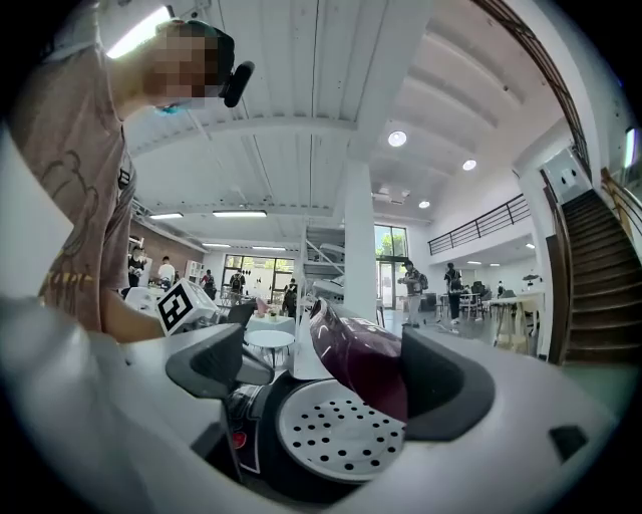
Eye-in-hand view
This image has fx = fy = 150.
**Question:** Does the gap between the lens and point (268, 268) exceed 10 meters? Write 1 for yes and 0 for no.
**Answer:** 0

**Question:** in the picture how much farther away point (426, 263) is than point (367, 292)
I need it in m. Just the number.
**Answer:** 5.35

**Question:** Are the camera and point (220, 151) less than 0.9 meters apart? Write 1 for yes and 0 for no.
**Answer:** 0

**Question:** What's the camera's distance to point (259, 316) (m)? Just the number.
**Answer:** 2.29

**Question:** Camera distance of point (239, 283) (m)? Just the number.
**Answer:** 5.28

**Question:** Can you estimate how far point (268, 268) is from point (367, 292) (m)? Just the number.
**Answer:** 5.41

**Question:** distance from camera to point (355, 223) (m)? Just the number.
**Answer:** 1.49

